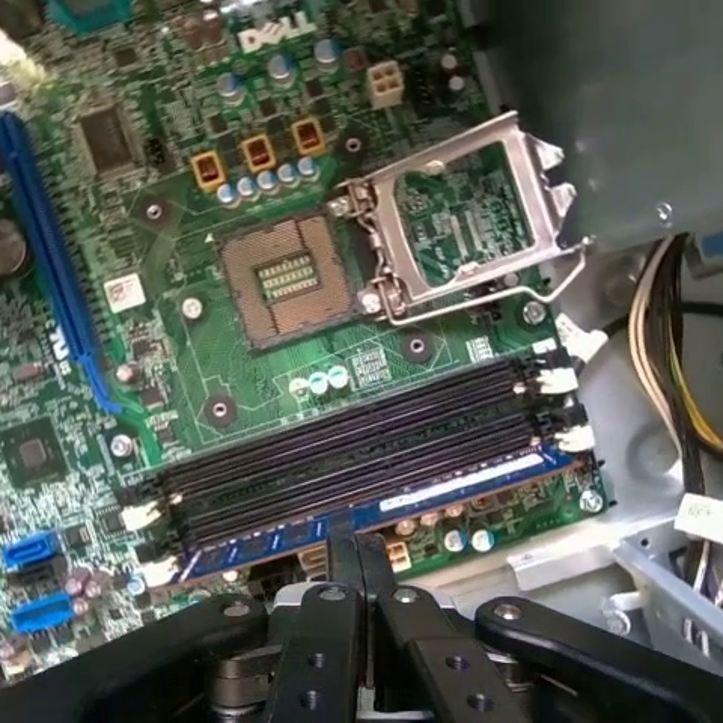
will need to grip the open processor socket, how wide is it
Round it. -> about 4 cm
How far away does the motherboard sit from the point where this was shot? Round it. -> about 22 cm
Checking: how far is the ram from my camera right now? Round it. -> about 19 cm
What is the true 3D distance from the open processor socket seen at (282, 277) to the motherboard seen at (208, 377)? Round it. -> about 4 cm
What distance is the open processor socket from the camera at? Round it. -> about 21 cm
